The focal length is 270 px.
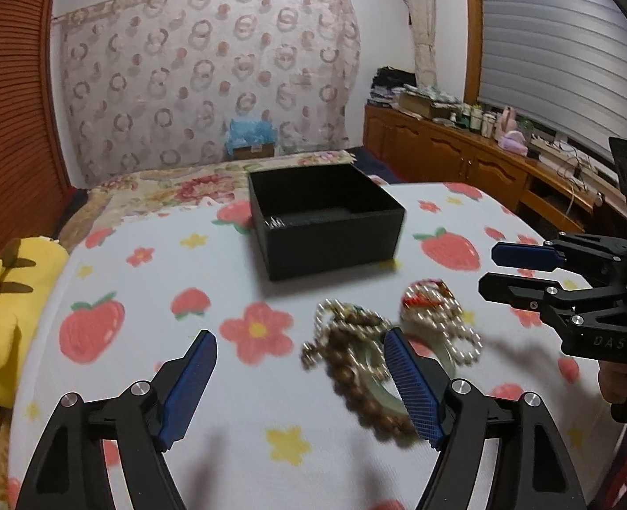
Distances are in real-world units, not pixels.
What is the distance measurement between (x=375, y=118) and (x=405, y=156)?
0.494 meters

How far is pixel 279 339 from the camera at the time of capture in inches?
7.46

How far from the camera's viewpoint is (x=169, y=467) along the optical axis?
4.15 inches

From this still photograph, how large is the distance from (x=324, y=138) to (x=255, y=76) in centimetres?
75.2

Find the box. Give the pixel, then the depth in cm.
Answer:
(327,222), 21.4 cm

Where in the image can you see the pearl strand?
(438, 320)

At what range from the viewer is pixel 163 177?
3.776 ft

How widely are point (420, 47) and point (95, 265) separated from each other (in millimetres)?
2364

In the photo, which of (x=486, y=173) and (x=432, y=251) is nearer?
(x=432, y=251)

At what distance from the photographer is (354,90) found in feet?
6.410

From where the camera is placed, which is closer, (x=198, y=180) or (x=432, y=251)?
(x=432, y=251)

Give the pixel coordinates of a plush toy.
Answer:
(6, 315)

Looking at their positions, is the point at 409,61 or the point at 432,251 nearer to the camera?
the point at 432,251

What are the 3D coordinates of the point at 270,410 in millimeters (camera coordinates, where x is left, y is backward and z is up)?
(26, -146, -95)

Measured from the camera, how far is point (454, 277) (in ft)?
0.819

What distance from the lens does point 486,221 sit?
351 mm

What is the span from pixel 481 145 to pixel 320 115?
4.165 feet

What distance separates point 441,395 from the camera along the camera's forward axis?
7.0cm

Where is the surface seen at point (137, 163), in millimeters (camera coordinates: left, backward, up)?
(1319, -1667, 705)

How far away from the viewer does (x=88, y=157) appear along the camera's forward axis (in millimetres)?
1449
